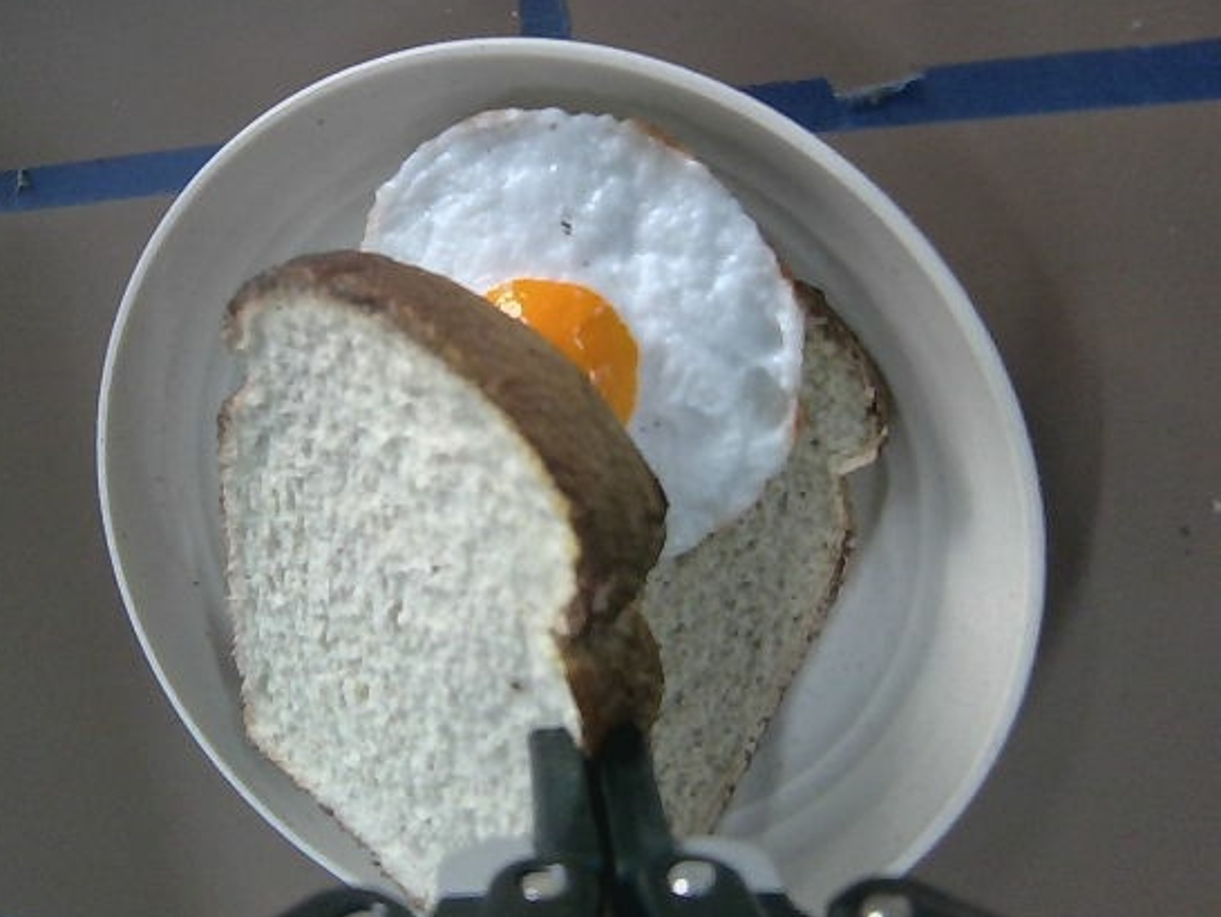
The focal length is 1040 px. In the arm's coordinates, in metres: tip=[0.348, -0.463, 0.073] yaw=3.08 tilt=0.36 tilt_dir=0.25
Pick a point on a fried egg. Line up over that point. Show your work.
Fried egg: at (616, 320)
Going straight down, the gripper lands at: (663, 639)
Offset right in the picture ≈ -0.006 m
Offset up in the picture ≈ 0.067 m
Picture right, in the arm's axes = (cos(yaw), sin(yaw)) = (cos(3.08), sin(3.08)) = (-0.998, 0.062)
Picture up, in the arm's axes = (-sin(yaw), cos(yaw)) = (-0.062, -0.998)
Move = offset right × picture right + offset up × picture up = -0.006 × (-0.998, 0.062) + 0.067 × (-0.062, -0.998) = (0.002, -0.067) m
Goal = tip + move = (0.348, -0.463) + (0.002, -0.067) = (0.350, -0.530) m
Distance to move = √(0.002² + (-0.067)²) = 0.067 m
Lined up already (within 0.02 m)? 0.067 ≥ 0.02, so no
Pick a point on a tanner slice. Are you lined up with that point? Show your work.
Tanner slice: at (772, 600)
Going straight down, the gripper lands at: (663, 639)
Offset right in the picture ≈ 0.021 m
Offset up in the picture ≈ 0.011 m
Picture right, in the arm's axes = (cos(yaw), sin(yaw)) = (cos(3.08), sin(3.08)) = (-0.998, 0.062)
Picture up, in the arm's axes = (-sin(yaw), cos(yaw)) = (-0.062, -0.998)
Move = offset right × picture right + offset up × picture up = 0.021 × (-0.998, 0.062) + 0.011 × (-0.062, -0.998) = (-0.022, -0.010) m
Goal = tip + move = (0.348, -0.463) + (-0.022, -0.010) = (0.326, -0.473) m
Distance to move = √((-0.022)² + (-0.010)²) = 0.024 m
Lined up (within 0.02 m)? 0.024 ≥ 0.02, so no
